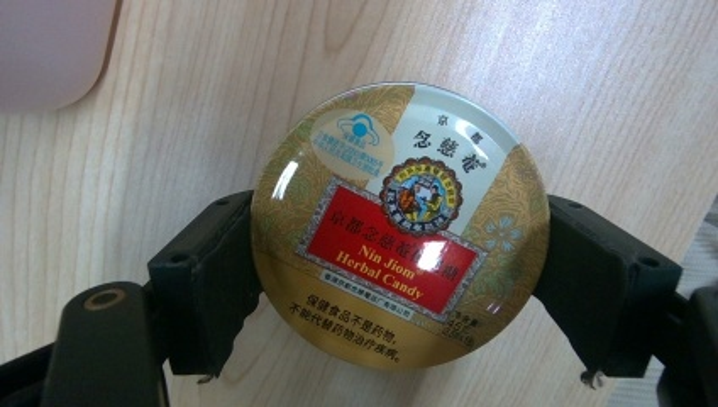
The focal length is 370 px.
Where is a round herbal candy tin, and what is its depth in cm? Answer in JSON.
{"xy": [400, 206], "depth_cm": 8.1}
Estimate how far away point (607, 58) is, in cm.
10.6
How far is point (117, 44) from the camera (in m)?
0.112
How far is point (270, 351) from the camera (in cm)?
12.9
